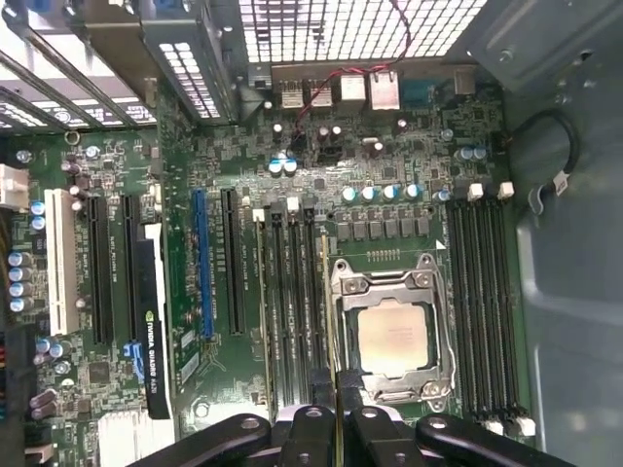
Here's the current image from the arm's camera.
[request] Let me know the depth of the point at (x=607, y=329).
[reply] roughly 0.190 meters
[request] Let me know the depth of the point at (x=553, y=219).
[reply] roughly 0.227 meters
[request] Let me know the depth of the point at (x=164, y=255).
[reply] roughly 0.175 meters
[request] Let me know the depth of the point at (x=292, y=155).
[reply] roughly 0.249 meters
